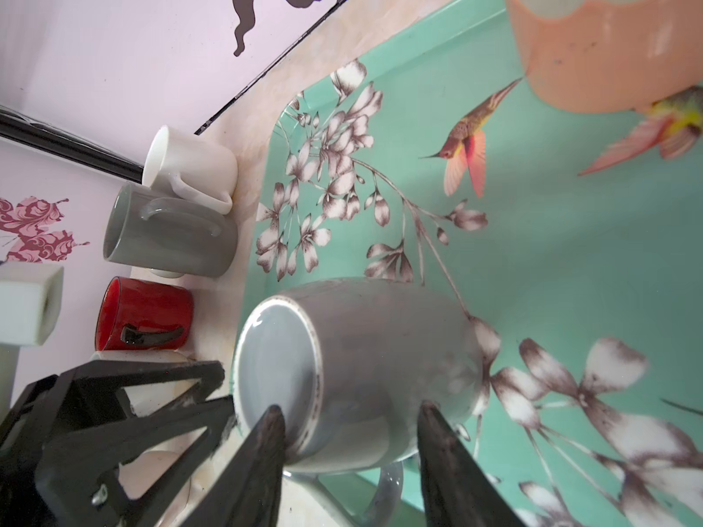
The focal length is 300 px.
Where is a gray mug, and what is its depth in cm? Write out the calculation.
Pixel: (166, 233)
Endpoints: (164, 270), (179, 198)
Size in the image = √((179 − 164)² + (270 − 198)²) = 74 px
Real size ≈ 7.9 cm
Depth = focal length × real size / size in the image = 300 × 7.9 / 74 = 32.0 cm
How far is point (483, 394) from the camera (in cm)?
15.4
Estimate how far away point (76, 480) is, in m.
0.129
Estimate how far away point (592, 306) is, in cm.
13.4
